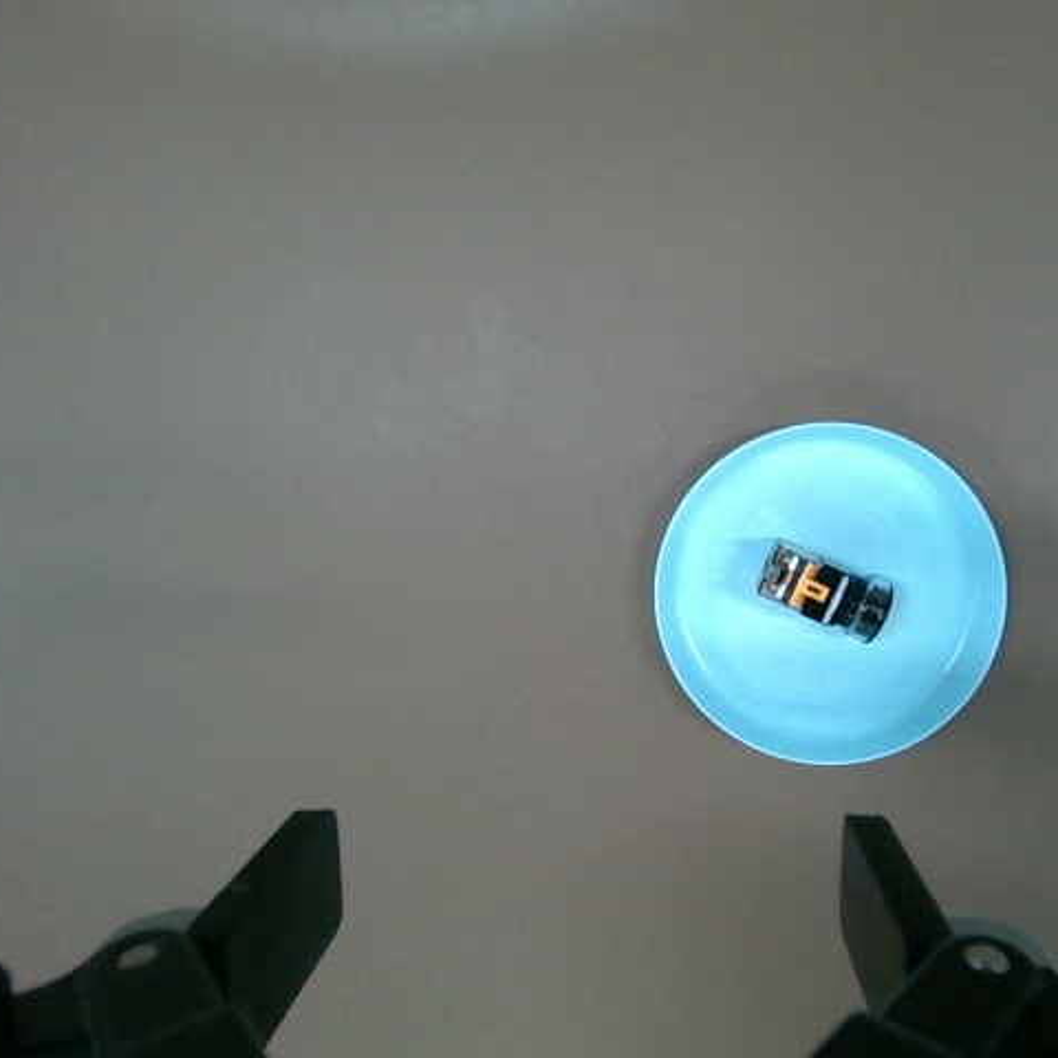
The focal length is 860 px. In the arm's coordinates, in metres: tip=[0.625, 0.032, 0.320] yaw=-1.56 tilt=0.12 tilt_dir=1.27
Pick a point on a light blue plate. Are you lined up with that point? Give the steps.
Light blue plate: pixel (735, 660)
Where the gripper would land: (693, 619)
Gap right in the image: about 0.023 m
Gap up in the image: about -0.023 m
Image right, in the arm's axes = (cos(yaw), sin(yaw)) = (cos(-1.56), sin(-1.56)) = (0.011, -1.000)
Image up, in the arm's axes = (-sin(yaw), cos(yaw)) = (1.000, 0.011)
Move = gap right * image right + gap up * image up = 0.023 * (0.011, -1.000) + (-0.023) * (1.000, 0.011) = (-0.023, -0.023) m
New position = tip + move = (0.625, 0.032) + (-0.023, -0.023) = (0.602, 0.009) m
Distance to move = sqrt((-0.023)^2 + (-0.023)^2) = 0.033 m
Lined up (within 0.02 m)? 0.033 >= 0.02, so no
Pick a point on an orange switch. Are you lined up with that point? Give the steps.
Orange switch: pixel (827, 594)
Where the gripper would land: (693, 619)
Gap right in the image: about 0.071 m
Gap up in the image: about 0.018 m
Image right, in the arm's axes = (cos(yaw), sin(yaw)) = (cos(-1.56), sin(-1.56)) = (0.011, -1.000)
Image up, in the arm's axes = (-sin(yaw), cos(yaw)) = (1.000, 0.011)
Move = gap right * image right + gap up * image up = 0.071 * (0.011, -1.000) + 0.018 * (1.000, 0.011) = (0.019, -0.071) m
New position = tip + move = (0.625, 0.032) + (0.019, -0.071) = (0.644, -0.039) m
Distance to move = sqrt(0.019^2 + (-0.071)^2) = 0.073 m
Lined up (within 0.02 m)? 0.073 >= 0.02, so no
